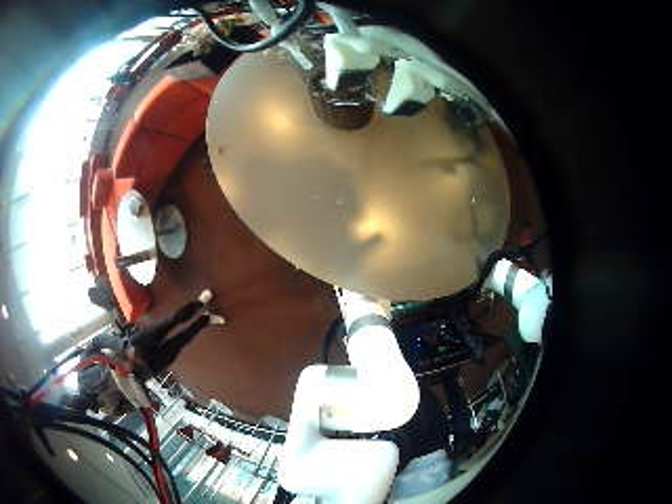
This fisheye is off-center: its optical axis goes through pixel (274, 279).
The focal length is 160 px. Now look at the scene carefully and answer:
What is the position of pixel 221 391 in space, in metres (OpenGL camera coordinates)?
(-0.953, -2.085, -2.455)

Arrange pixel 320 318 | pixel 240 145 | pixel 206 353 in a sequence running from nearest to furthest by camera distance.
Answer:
pixel 240 145 < pixel 320 318 < pixel 206 353

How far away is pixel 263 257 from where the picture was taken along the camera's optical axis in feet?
4.043

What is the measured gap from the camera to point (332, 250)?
1.007 feet

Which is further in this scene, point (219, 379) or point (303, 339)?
point (219, 379)

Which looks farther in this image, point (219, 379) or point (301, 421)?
point (219, 379)

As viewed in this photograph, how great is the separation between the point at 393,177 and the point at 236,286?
1360mm

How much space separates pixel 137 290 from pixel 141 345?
5.099 ft

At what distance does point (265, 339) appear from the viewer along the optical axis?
1531 millimetres

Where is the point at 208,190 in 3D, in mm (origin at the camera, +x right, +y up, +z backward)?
(-553, 779, -1190)

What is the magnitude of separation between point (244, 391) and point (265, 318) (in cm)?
160.9

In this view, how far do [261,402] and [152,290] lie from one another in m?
2.458

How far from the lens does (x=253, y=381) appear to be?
1.910 meters

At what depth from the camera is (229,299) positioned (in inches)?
59.22

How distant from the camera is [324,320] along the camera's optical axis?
1242 millimetres

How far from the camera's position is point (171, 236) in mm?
1457

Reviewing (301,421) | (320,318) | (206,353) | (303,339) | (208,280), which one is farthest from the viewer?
(206,353)

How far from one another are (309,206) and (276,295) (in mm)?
1057

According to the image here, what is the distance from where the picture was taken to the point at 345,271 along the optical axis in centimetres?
31.1

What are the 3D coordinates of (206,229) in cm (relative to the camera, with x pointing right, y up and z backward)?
(-60.1, 45.5, -133.1)

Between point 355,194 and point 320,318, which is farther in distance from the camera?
point 320,318

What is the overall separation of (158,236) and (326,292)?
1.882 metres

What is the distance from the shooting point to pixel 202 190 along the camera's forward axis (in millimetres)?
1209
